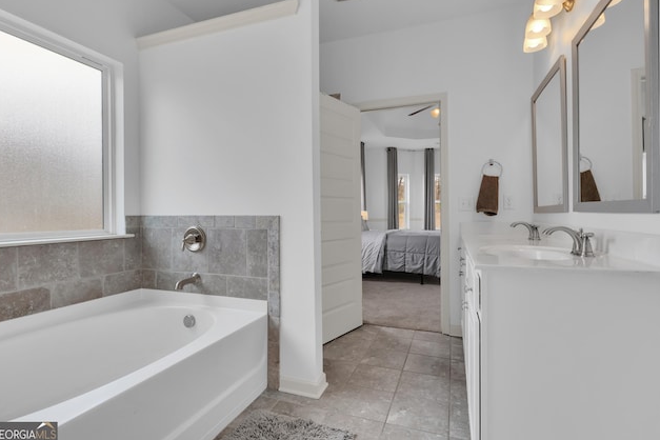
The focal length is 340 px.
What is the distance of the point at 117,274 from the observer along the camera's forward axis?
2.27 meters

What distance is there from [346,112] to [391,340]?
198 centimetres

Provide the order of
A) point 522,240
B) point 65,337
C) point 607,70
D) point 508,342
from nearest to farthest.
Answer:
1. point 508,342
2. point 607,70
3. point 65,337
4. point 522,240

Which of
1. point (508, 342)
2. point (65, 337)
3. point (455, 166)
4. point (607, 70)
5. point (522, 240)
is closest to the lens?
point (508, 342)

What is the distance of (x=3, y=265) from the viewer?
1.69m

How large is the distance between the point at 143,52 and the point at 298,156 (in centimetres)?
145

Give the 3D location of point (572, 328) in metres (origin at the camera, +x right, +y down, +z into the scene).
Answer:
(0.79, 0.36, 1.13)

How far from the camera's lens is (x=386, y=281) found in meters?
5.07

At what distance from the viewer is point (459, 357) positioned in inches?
98.0

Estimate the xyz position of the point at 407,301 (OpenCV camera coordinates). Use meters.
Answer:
(0.91, 0.95, 3.98)

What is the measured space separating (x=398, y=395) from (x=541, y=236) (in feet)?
4.78

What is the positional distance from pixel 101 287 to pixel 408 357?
2.14 metres

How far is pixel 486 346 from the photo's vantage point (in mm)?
1173

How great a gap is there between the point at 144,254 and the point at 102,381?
86 centimetres

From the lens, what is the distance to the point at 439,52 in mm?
2972

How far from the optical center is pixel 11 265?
5.64 feet

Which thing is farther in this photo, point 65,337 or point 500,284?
point 65,337

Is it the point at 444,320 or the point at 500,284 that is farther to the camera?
the point at 444,320

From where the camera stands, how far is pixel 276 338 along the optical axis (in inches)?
82.4

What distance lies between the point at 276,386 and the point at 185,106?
1.91 m

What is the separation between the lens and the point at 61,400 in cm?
172

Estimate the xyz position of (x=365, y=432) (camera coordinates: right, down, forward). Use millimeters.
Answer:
(173, 1025, 1651)

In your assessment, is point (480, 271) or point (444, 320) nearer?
point (480, 271)
